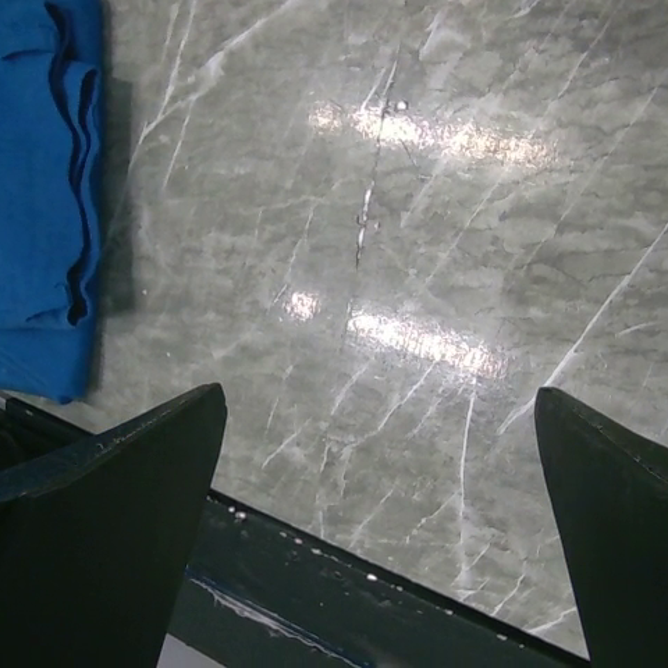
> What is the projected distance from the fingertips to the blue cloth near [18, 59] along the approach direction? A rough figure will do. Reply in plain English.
Roughly 25 centimetres.
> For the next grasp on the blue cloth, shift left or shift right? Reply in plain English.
Pretty sure it's left.
